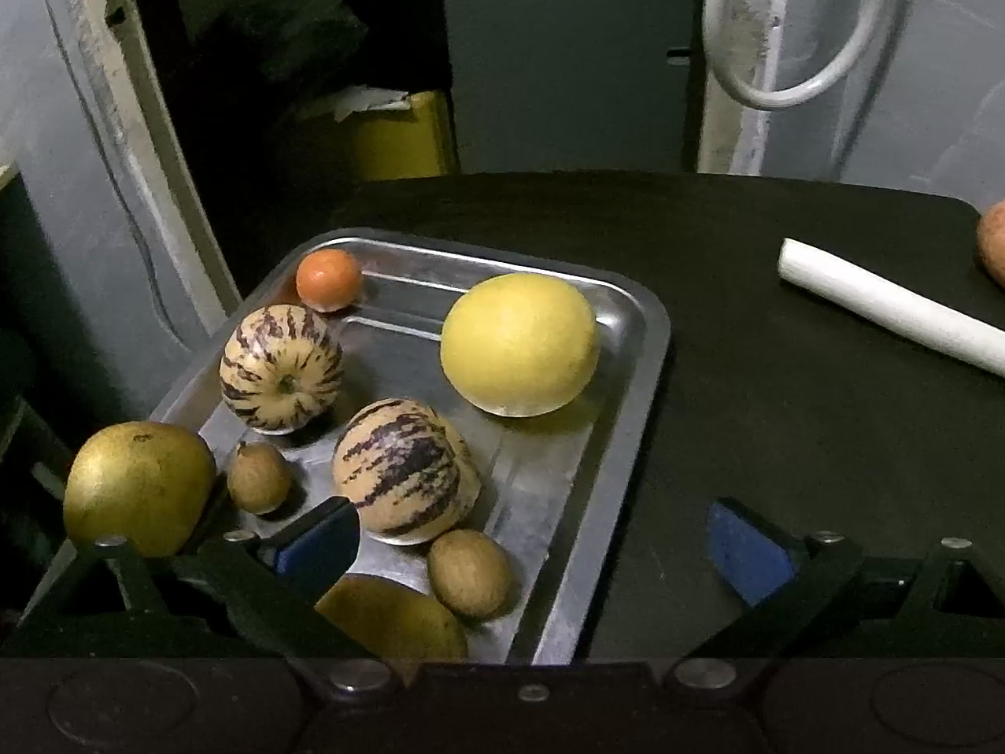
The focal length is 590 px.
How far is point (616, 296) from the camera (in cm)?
27.6
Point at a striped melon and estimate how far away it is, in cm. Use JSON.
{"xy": [406, 471], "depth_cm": 17.5}
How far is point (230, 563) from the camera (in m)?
0.08
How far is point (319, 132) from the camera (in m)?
1.45
